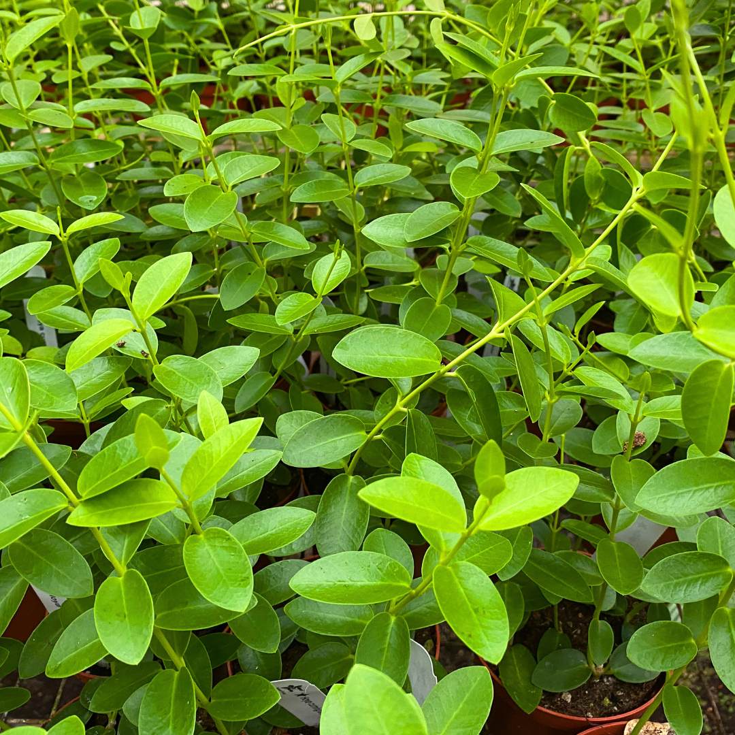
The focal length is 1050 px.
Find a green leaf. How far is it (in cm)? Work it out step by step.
Location: (352, 579)
Edge pixels: (290, 582), (410, 576)
Apparent span = √((410 − 290)² + (582 − 576)²) = 120 px
True span ≈ 4.8 cm
Distance = focal length × true span ÷ apparent span = 1050 × 4.8 ÷ 120 = 42.0 cm
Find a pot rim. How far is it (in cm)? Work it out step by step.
Location: (584, 719)
Edge pixels: (494, 682), (640, 714)
Apparent span = √((640 − 494)² + (714 − 682)²) = 149 px
True span ≈ 8.0 cm
Distance = focal length × true span ÷ apparent span = 1050 × 8.0 ÷ 149 = 56.4 cm
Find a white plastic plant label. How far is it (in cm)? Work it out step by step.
Location: (31, 318)
Edge pixels: (31, 268), (46, 345)
Apparent span = √((46 − 31)² + (345 − 268)²) = 78 px
True span ≈ 4.7 cm
Distance = focal length × true span ÷ apparent span = 1050 × 4.7 ÷ 78 = 63.3 cm
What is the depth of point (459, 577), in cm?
40.7
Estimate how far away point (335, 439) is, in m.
0.485
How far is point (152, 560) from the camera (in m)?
0.451
